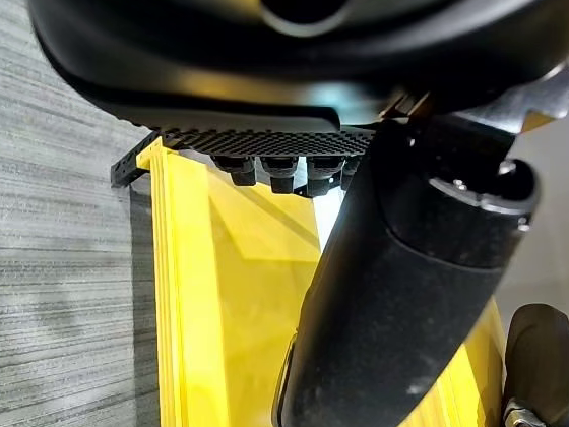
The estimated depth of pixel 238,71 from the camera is 0.051 meters.
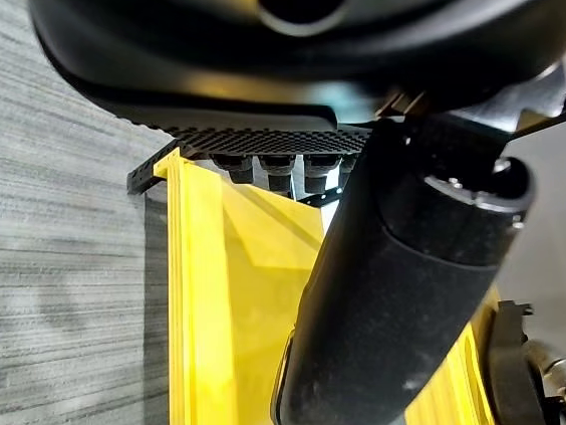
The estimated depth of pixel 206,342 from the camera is 0.495 meters.
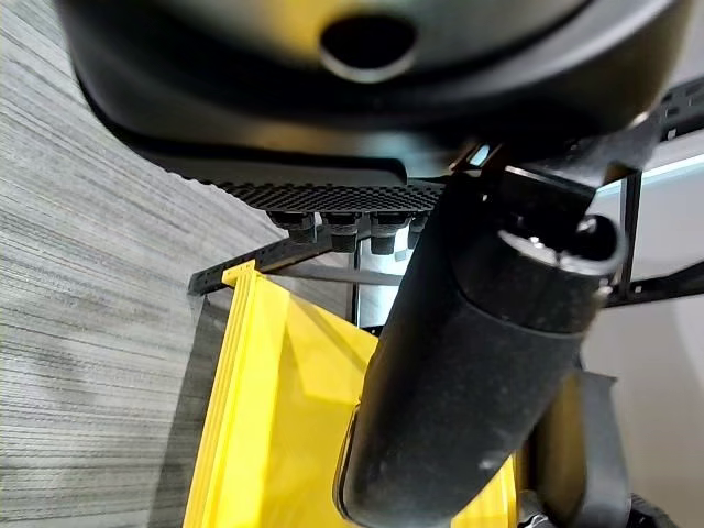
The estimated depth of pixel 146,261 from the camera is 0.622 meters.
